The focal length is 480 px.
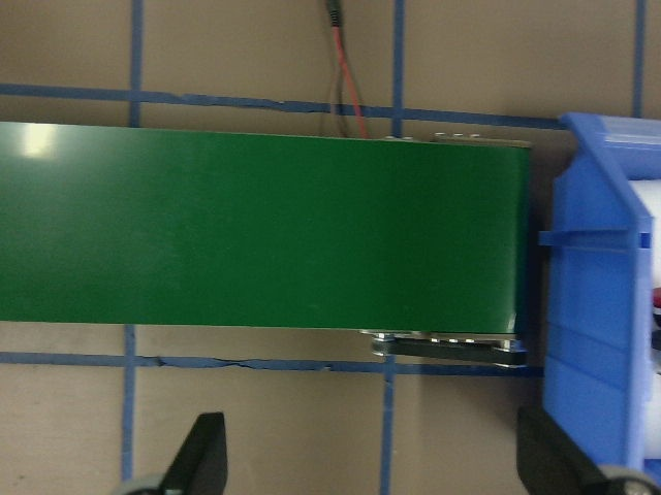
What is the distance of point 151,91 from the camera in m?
0.43

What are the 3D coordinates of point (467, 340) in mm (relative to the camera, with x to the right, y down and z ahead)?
(111, 77, 395)

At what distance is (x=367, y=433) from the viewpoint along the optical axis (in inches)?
17.91

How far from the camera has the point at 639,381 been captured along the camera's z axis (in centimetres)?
32.5

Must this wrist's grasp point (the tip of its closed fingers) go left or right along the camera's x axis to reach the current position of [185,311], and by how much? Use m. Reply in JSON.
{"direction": "left", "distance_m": 0.124}

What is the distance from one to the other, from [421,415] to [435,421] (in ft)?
0.05

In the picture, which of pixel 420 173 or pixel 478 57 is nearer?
pixel 420 173

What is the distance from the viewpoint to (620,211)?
0.35m

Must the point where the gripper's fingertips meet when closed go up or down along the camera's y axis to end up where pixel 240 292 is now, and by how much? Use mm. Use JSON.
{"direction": "up", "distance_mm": 23}

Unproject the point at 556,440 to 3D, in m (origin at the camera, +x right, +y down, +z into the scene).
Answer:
(0.058, 0.050, 0.123)

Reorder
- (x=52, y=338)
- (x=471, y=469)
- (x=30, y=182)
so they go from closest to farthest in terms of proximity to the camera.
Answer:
(x=30, y=182) < (x=52, y=338) < (x=471, y=469)

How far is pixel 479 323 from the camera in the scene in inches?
15.10

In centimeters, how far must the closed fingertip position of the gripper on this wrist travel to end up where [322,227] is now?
22.9

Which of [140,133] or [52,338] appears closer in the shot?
[140,133]

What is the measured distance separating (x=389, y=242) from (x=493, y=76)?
0.20 m

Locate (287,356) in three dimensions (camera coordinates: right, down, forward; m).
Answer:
(-0.042, 0.101, 0.447)

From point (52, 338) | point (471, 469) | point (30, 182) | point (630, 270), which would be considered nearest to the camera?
point (630, 270)

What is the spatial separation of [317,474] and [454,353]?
0.592ft

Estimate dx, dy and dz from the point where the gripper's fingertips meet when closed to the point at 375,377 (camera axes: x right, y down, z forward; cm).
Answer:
(2.9, 6.6, 29.4)

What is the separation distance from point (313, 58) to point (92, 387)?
0.36 metres

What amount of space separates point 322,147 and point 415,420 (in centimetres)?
27.1

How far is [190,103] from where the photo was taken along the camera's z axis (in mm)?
432

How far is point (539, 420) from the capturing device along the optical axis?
13.4 centimetres

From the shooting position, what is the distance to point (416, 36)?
44.5 cm

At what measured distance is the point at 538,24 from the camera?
1.489 ft

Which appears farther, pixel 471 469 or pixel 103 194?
pixel 471 469

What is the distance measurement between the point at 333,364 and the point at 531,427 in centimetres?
32.6
